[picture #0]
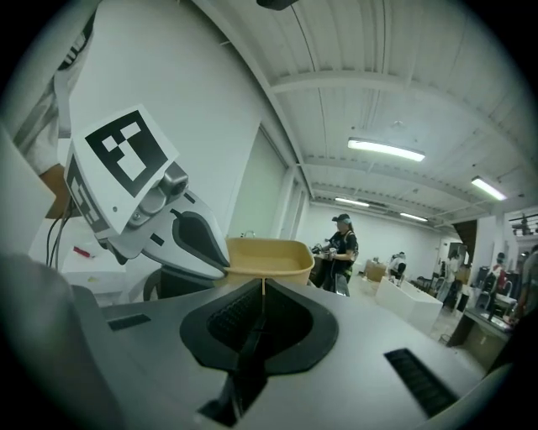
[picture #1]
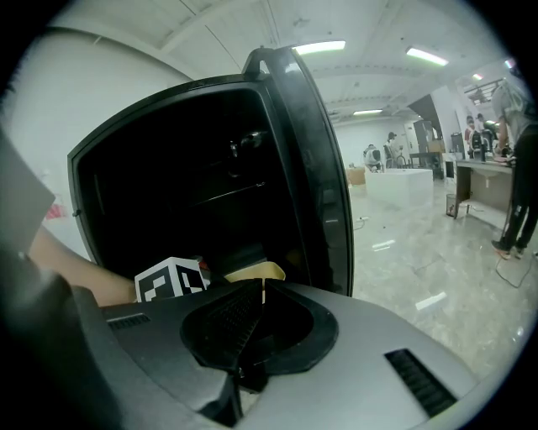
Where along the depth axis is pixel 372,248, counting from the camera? 1.09 meters
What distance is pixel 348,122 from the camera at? 3.74 meters
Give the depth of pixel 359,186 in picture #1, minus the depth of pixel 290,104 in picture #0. 2.37 meters
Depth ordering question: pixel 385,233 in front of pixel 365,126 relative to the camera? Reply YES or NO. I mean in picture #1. YES
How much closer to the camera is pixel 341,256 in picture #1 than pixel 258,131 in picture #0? 1.44 meters
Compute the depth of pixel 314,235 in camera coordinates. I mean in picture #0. 4.71 meters
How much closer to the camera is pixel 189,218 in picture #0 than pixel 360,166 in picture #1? 3.93 meters
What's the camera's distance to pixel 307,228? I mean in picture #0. 4.84 meters
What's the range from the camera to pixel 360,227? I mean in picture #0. 4.21 meters
